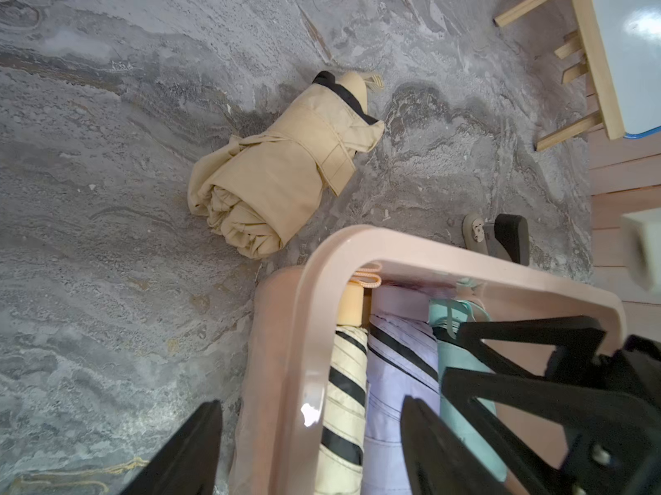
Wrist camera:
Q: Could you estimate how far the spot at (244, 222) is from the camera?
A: About 0.171m.
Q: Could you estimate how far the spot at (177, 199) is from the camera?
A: About 0.197m.
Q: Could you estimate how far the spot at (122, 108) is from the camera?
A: About 0.182m.
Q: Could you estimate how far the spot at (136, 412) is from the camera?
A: About 0.181m.
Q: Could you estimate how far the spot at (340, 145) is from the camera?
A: About 0.212m.
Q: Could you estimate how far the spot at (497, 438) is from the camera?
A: About 0.139m.
